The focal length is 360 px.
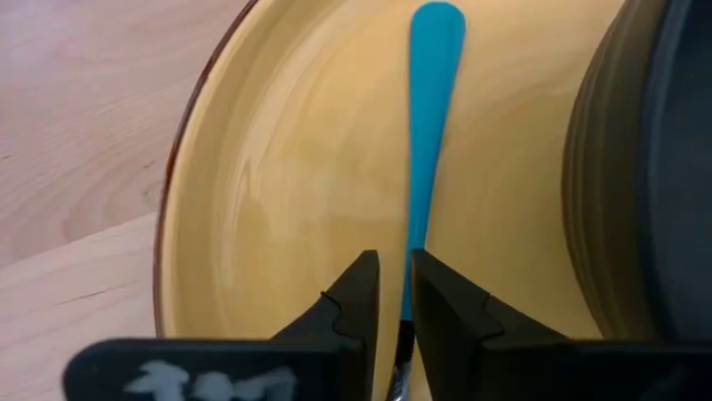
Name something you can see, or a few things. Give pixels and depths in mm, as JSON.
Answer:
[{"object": "plate", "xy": [278, 191], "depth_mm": 119}]

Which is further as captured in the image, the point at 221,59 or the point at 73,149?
the point at 73,149

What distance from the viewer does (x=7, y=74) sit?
0.460 ft

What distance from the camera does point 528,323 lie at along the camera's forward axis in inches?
2.44

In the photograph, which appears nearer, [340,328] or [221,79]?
[340,328]

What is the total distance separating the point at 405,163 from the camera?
0.125 m

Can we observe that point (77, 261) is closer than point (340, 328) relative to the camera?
No

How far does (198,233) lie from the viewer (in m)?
0.110

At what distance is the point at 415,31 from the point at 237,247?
96 mm

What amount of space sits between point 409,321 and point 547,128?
83mm

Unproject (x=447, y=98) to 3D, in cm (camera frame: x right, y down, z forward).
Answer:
(3.1, -3.6, 12.5)

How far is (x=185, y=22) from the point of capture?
0.143 meters

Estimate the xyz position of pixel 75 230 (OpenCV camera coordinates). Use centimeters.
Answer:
(-10.5, 1.0, 13.1)

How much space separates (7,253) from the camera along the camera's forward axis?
5.12 inches

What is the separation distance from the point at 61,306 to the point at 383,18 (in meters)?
0.156

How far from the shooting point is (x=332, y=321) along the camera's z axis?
63mm

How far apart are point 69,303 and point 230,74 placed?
10.1 centimetres

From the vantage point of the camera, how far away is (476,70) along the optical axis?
0.129 metres
